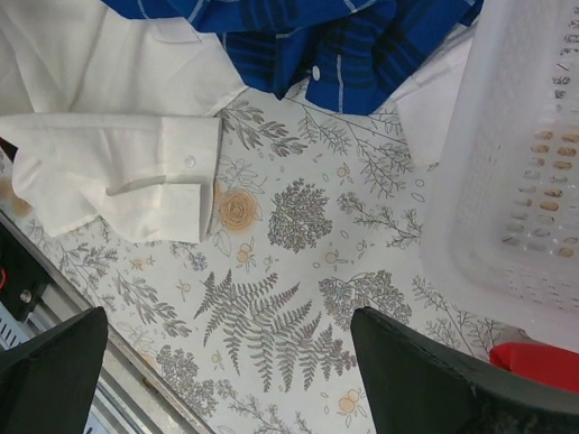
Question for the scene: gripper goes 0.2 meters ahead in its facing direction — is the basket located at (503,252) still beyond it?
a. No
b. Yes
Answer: a
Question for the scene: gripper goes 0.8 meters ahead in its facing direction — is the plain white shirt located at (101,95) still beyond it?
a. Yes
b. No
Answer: b
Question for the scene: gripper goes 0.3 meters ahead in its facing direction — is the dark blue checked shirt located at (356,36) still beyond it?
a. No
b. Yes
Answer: a
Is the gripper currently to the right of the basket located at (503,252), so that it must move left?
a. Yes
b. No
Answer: b
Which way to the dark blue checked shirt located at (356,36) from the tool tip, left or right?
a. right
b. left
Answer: a
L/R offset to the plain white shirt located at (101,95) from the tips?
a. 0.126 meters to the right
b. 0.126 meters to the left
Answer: b
